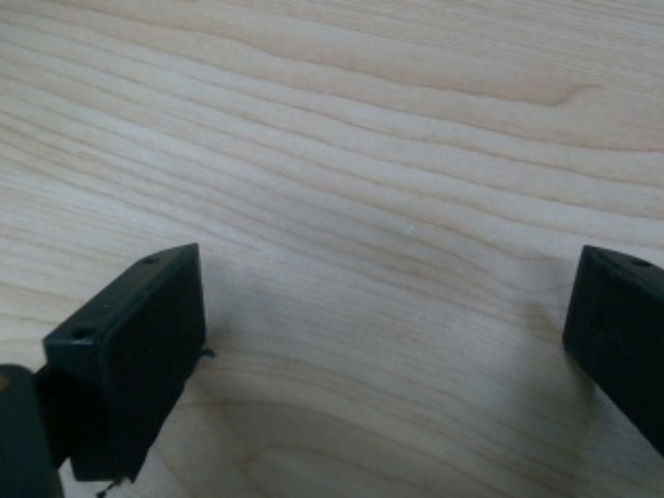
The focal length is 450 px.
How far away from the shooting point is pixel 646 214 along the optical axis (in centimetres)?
11.6

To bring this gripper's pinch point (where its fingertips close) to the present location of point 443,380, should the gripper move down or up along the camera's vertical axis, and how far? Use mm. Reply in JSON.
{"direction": "down", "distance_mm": 22}

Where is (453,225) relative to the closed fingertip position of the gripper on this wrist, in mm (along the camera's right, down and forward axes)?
(20, -13, 3)

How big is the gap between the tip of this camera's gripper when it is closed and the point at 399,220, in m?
0.016

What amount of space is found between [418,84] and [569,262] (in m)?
0.069

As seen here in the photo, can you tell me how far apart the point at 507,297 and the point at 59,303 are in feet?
0.351

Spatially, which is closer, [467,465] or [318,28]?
[467,465]

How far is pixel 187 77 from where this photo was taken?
14.2 centimetres

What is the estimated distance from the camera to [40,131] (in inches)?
5.25

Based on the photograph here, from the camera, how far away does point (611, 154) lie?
0.125 metres

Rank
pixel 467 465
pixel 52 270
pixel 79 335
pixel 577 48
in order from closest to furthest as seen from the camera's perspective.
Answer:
pixel 79 335
pixel 467 465
pixel 52 270
pixel 577 48

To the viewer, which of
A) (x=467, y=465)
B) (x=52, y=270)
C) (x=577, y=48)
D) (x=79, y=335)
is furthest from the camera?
(x=577, y=48)

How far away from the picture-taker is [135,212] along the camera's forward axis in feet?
0.392

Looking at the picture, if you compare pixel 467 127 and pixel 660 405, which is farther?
pixel 467 127

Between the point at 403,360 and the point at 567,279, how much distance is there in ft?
0.150

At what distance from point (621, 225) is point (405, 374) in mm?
69

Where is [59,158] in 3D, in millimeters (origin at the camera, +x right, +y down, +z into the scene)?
(-77, -26, 129)

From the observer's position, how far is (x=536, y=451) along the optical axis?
9.1cm

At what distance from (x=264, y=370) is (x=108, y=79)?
10.6 centimetres

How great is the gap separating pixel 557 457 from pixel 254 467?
0.062 metres

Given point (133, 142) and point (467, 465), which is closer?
point (467, 465)

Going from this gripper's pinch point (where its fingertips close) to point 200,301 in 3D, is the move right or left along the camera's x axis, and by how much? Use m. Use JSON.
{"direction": "left", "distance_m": 0.037}

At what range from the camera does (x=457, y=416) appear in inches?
3.73

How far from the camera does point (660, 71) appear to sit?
5.50 inches

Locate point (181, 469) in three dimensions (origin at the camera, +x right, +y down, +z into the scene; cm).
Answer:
(-3.1, 4.5, 9.2)

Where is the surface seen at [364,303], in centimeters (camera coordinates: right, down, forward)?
(0.8, 1.3, 10.6)

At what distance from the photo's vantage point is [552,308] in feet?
0.344
